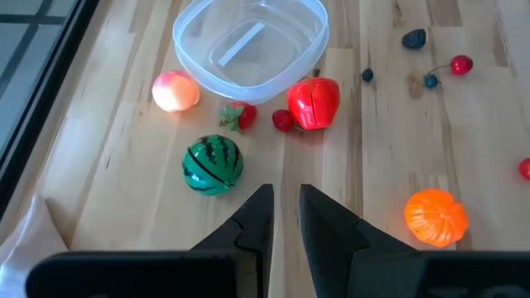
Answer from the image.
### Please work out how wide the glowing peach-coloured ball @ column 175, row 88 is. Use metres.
roughly 0.054m

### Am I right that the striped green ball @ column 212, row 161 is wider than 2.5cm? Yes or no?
Yes

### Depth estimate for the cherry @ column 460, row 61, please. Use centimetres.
I'd estimate 31.4cm.

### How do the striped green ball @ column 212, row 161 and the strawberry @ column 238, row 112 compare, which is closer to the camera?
The striped green ball, by the look of it.

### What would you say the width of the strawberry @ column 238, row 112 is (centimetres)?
Looks like 4.0cm.

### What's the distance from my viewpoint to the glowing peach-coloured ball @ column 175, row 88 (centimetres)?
I'd say 30.7cm.

